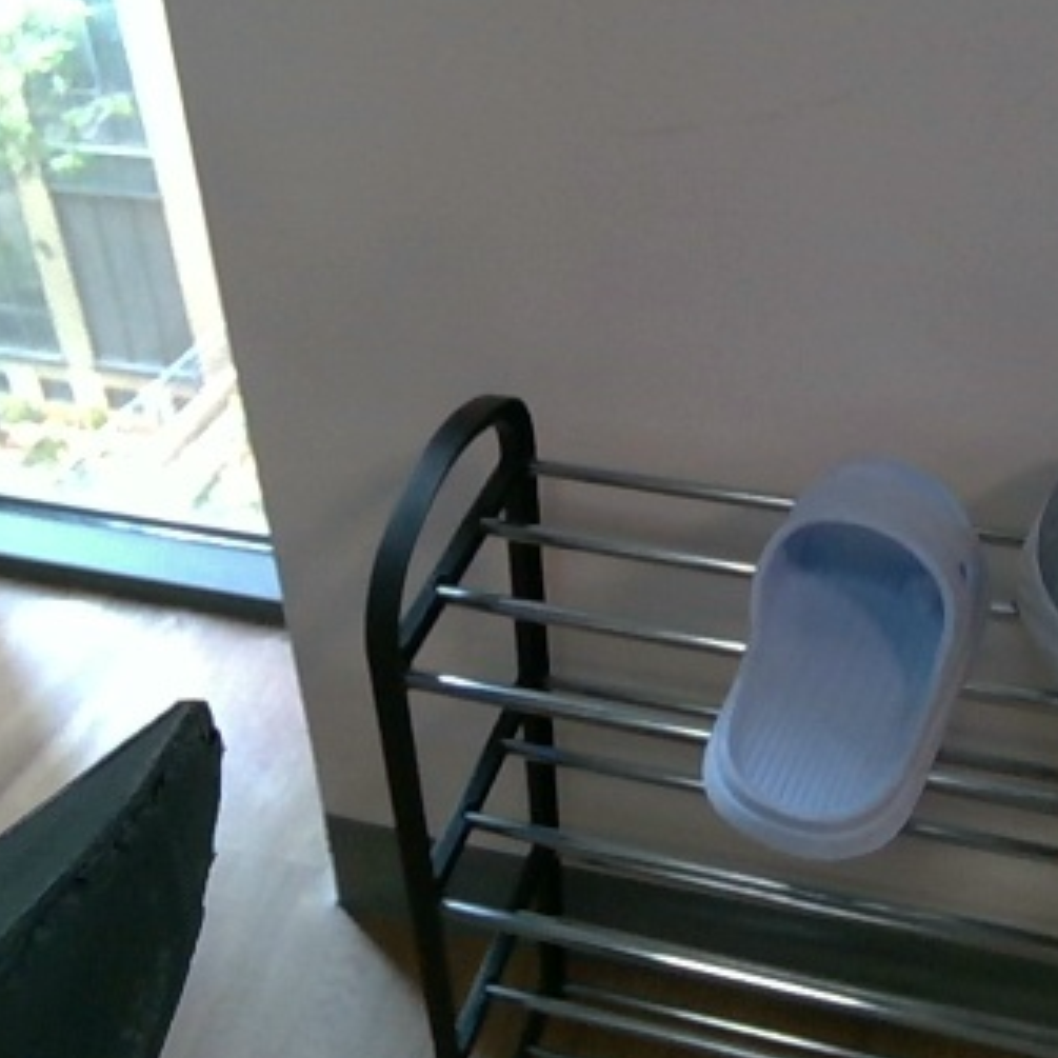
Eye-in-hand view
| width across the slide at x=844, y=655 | 90 millimetres |
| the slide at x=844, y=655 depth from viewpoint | 541 millimetres |
